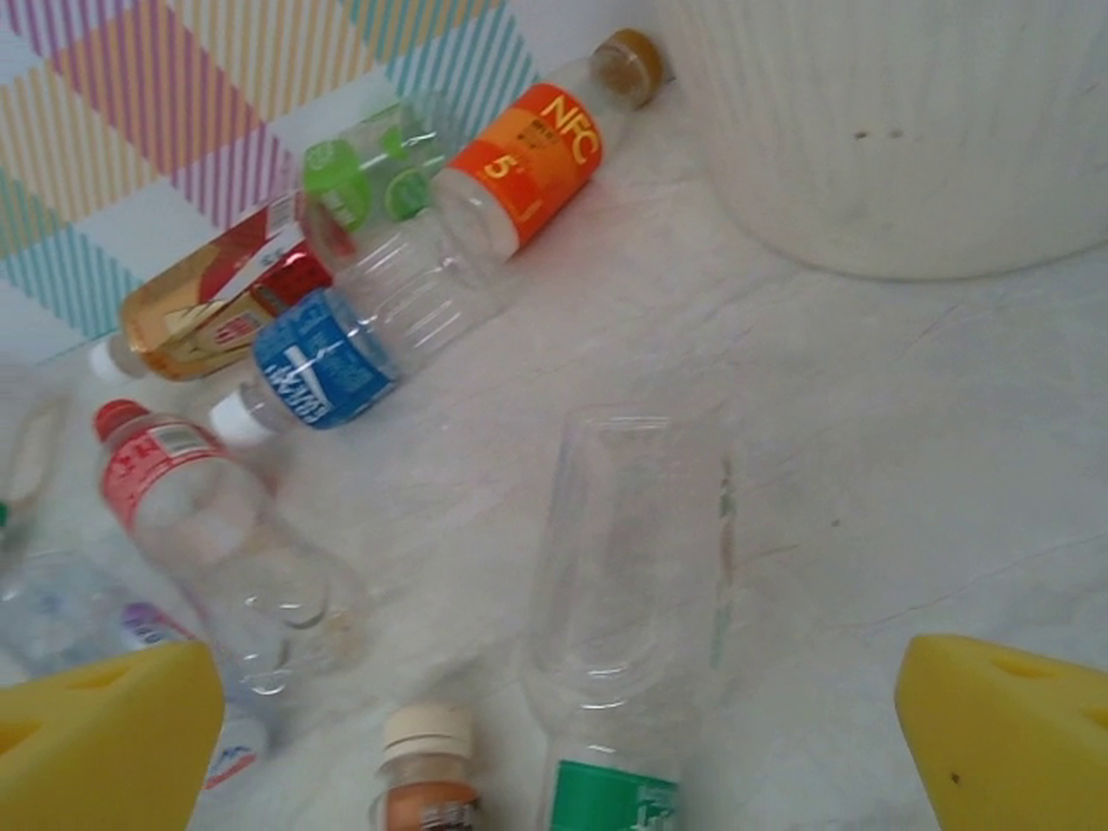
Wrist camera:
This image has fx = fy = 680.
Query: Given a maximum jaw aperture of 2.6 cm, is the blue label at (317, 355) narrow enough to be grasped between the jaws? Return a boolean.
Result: False
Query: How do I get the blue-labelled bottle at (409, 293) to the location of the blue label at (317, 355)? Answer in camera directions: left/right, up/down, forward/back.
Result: Left: 4.5 cm, down: 3.0 cm, forward: 0.1 cm
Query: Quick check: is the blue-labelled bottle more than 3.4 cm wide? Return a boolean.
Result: True
